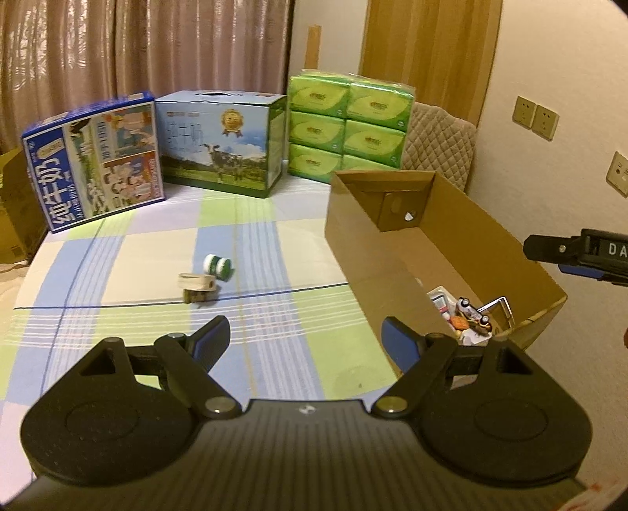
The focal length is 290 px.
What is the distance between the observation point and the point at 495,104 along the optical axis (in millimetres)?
764

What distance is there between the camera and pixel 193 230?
514mm

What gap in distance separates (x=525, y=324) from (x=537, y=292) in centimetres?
13.2

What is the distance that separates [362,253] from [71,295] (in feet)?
1.51

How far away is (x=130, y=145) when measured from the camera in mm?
464

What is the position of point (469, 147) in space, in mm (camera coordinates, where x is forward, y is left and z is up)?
(826, -540, 338)

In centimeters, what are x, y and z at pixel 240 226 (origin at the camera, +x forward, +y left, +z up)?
(53.3, 12.4, 4.2)

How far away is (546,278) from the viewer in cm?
29.6

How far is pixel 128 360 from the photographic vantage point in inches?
2.86

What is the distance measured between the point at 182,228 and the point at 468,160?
889 mm

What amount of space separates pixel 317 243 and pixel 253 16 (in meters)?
1.31

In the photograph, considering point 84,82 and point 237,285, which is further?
point 84,82

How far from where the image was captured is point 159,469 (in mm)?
37

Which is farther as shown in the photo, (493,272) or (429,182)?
(429,182)

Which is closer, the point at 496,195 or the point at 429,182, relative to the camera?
the point at 429,182

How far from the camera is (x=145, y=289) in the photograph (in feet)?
1.29

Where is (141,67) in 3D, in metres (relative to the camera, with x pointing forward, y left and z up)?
(1.057, 0.806, 0.889)

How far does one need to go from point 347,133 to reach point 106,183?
51.6 centimetres

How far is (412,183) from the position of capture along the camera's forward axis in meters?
0.50

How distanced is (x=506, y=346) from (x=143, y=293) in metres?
0.44

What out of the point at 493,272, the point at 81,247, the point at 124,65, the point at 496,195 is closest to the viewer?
the point at 493,272

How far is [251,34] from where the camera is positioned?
1.15 meters

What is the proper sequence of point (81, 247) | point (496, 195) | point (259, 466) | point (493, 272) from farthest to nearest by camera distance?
point (496, 195) > point (81, 247) > point (493, 272) > point (259, 466)
